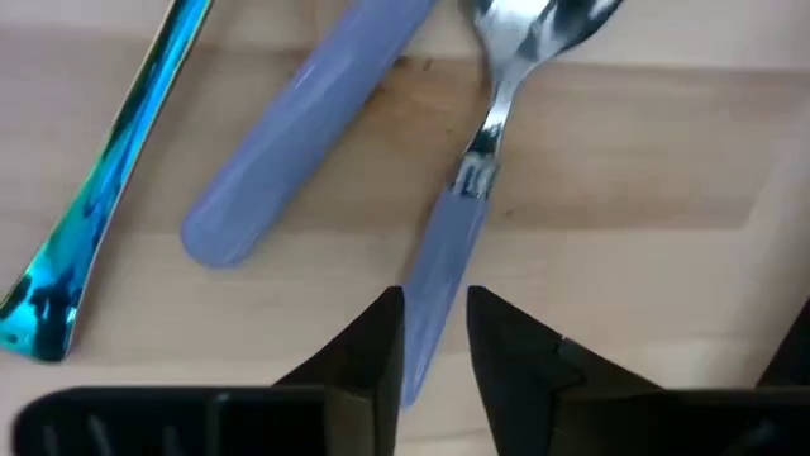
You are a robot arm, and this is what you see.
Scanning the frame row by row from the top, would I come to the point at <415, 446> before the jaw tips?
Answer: No.
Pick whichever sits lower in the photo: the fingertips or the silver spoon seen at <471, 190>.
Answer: In the photo, the fingertips appear lower than the silver spoon seen at <471, 190>.
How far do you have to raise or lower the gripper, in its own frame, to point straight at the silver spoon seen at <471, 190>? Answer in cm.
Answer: Shift 2.9 cm up.
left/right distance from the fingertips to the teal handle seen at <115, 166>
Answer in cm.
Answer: My estimate is 7.5 cm to the left.
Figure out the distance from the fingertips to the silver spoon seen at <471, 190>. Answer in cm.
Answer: 3.0 cm in a straight line.
